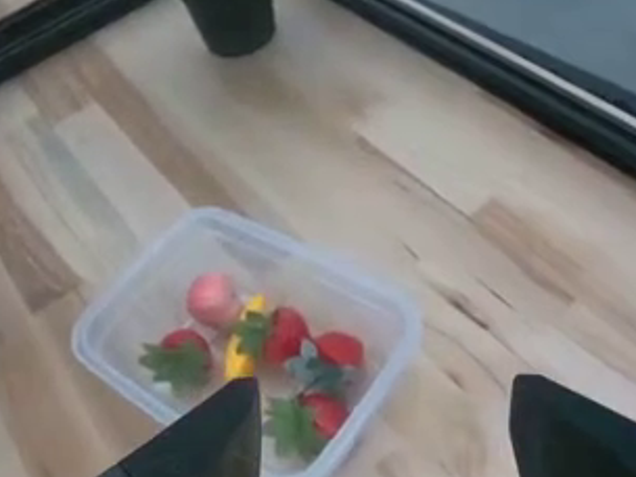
To slide the red strawberry at column 327, row 406 toward the pink fruit at column 210, row 298, which way should I push it, right or left, from the camera's view?
A: right
B: left
B
Suppose the wrist-camera picture is spun 180 degrees. Of the red strawberry at column 327, row 406 or the pink fruit at column 210, row 298, which ends up closer to the image's top?
A: the red strawberry
B: the pink fruit
A
Turn the photo upside down with a half-turn. Is the red strawberry at column 327, row 406 then to the right or left of the pink fruit at column 210, row 298?
A: left
B: right
A
